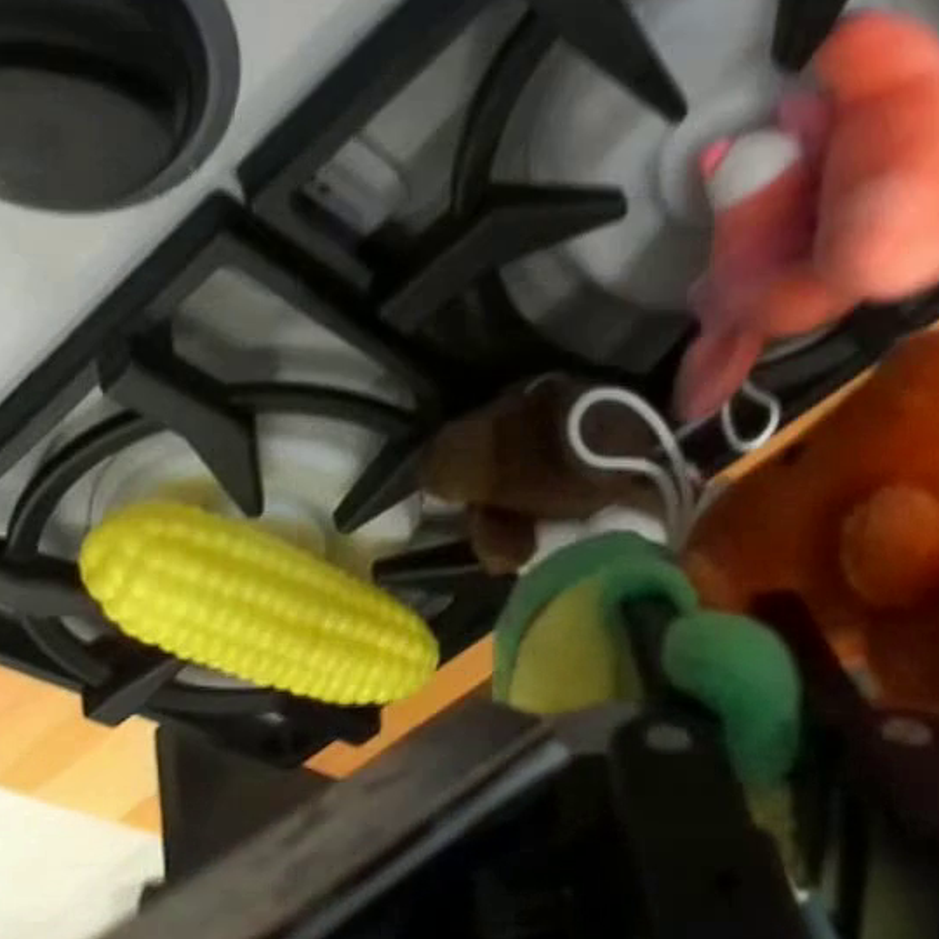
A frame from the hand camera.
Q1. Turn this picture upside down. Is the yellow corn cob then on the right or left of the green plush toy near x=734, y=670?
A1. right

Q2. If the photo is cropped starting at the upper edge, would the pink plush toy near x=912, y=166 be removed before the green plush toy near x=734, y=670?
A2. yes

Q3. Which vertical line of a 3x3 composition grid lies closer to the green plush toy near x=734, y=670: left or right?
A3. right

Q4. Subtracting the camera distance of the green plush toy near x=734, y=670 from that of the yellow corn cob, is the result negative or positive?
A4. positive

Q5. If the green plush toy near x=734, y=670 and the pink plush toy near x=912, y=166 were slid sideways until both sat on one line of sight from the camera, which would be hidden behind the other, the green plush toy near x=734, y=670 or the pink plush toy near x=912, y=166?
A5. the pink plush toy

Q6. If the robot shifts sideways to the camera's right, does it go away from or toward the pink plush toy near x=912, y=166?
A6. toward

